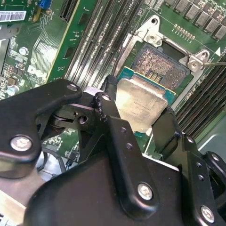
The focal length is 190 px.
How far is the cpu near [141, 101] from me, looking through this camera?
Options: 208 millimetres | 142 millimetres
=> 142 millimetres
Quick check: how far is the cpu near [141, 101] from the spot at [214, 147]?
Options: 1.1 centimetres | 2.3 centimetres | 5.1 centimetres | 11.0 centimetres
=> 11.0 centimetres
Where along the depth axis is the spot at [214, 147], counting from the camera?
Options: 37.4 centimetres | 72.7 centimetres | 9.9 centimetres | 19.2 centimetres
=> 19.2 centimetres
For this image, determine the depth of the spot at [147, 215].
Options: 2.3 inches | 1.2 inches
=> 2.3 inches
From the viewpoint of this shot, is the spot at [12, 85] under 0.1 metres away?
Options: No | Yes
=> No
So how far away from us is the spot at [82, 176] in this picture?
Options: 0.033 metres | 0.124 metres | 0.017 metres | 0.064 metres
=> 0.064 metres
